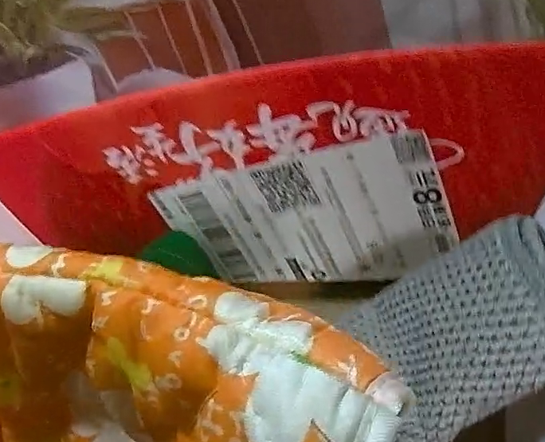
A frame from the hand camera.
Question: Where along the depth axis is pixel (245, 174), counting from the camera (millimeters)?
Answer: 268

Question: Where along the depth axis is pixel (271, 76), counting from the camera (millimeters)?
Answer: 230

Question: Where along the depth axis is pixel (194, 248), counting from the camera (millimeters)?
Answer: 300

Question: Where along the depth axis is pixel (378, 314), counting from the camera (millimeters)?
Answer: 209

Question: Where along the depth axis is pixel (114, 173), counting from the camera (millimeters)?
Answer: 284

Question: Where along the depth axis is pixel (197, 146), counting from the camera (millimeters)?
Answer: 262

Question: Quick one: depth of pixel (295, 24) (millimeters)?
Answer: 453

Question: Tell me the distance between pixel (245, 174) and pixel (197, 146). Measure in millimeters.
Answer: 25

